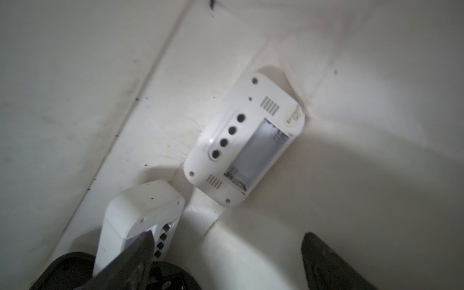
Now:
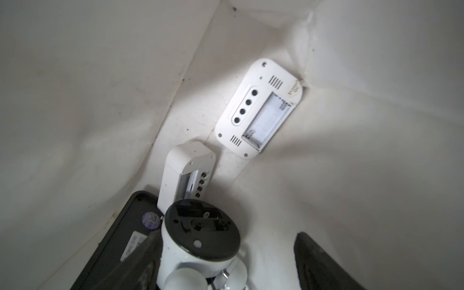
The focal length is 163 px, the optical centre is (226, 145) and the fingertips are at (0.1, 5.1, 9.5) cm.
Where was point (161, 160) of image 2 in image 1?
[100, 208]
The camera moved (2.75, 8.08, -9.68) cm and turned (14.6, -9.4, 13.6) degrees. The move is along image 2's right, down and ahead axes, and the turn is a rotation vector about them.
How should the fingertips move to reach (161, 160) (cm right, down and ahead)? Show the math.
Match in image 1: (100, 208)
Lens distortion: small
Corrected for the turn = (100, 208) rotated by (-14.6, 9.4, -13.6) degrees = (146, 280)
Disparity in y = 280 − 160 = 120 px
Pixels from centre = 280 − 145 = 135 px
Depth = (focal length × move down − pixels from centre × move ahead) ÷ disparity = (163 × 8.08 − 135 × (-9.68)) ÷ 120 = (1317.04 − (-1306.8)) ÷ 120 = 2623.84 ÷ 120 = 21.9 cm
Right of the camera ≈ -8.8 cm
Down from the camera ≈ 1.8 cm
From the fingertips = (right, down, depth) − fingertips = (-8.8, 1.8, 21.9) − (0.1, 5.1, 9.5) = (-8.9, -3.3, 12.4) cm
Between the fingers? no
